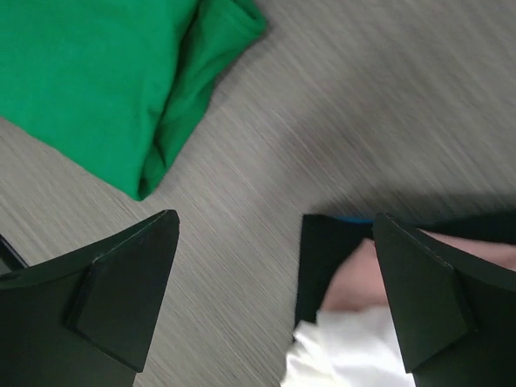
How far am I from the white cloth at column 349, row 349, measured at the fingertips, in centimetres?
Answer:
9.8 cm
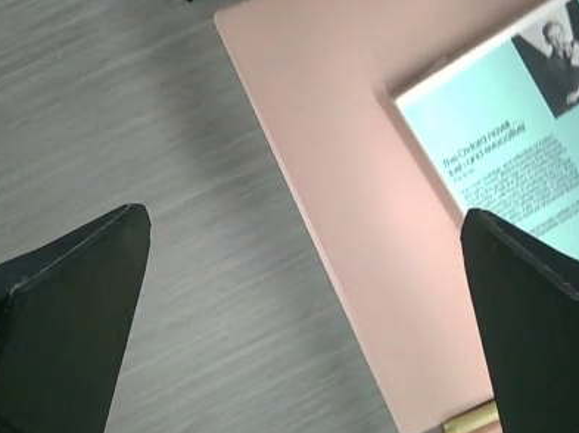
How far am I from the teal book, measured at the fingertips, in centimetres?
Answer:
23.5 cm
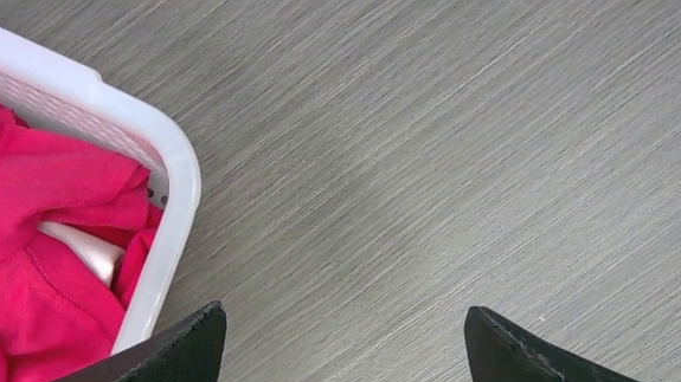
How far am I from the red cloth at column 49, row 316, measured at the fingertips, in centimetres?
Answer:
18.9 cm
